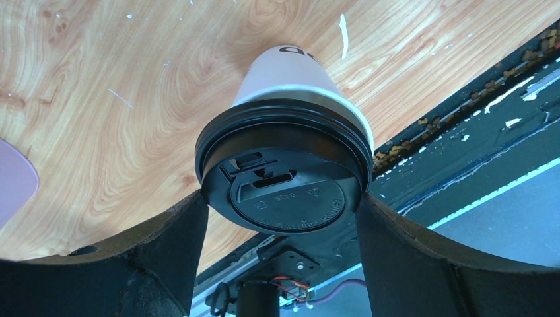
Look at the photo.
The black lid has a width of 8.3 cm.
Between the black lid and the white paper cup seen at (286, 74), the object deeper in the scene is the white paper cup.
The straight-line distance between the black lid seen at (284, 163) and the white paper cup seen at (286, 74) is 5.1 cm.
